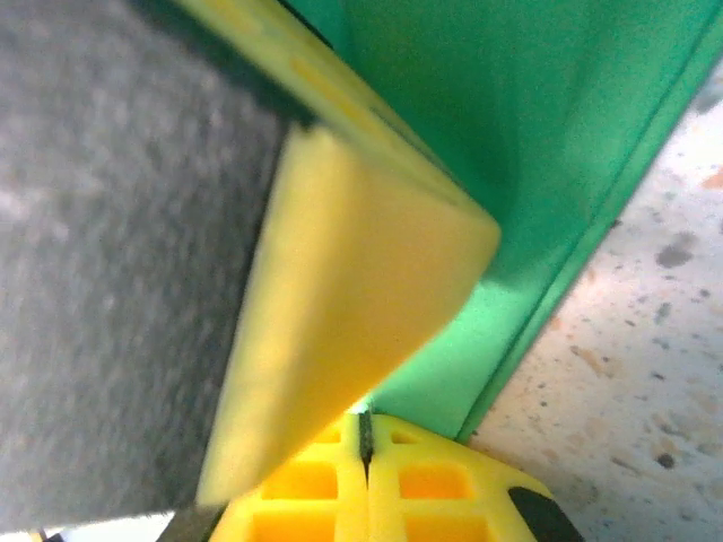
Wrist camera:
[request] Straight-line distance, the paper near x=510, y=136 to the spot at pixel x=443, y=489 (m)?
[reply] Measured in 3D, the distance from the paper near x=510, y=136 to the spot at pixel x=443, y=489 is 0.055 m.
[request] Estimate depth: the spot at pixel x=443, y=489. Answer in m.
[reply] Looking through the camera, the spot at pixel x=443, y=489 is about 0.071 m away.
[request] depth from camera for the paper near x=510, y=136
Answer in m.
[reply] The distance between the lens and the paper near x=510, y=136 is 0.057 m.
